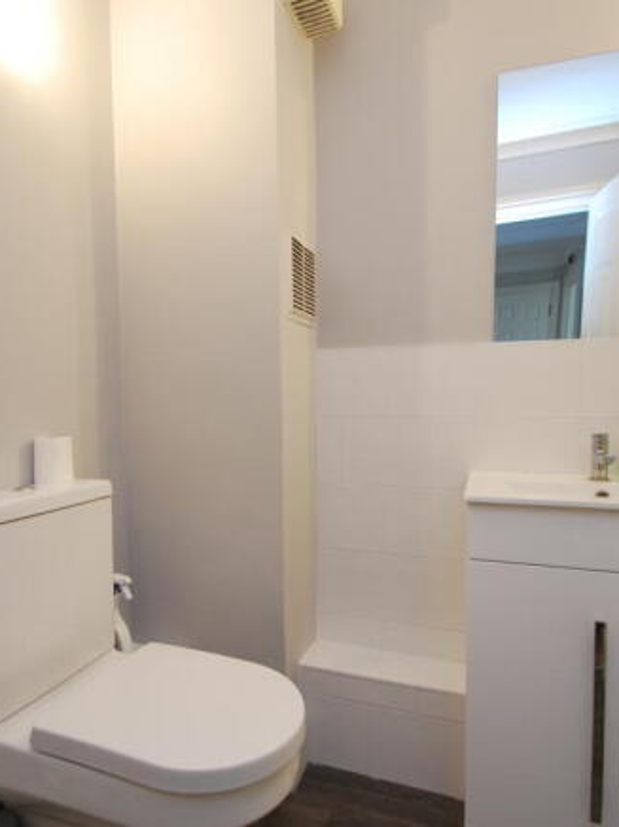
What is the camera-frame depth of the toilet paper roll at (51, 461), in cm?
128.1
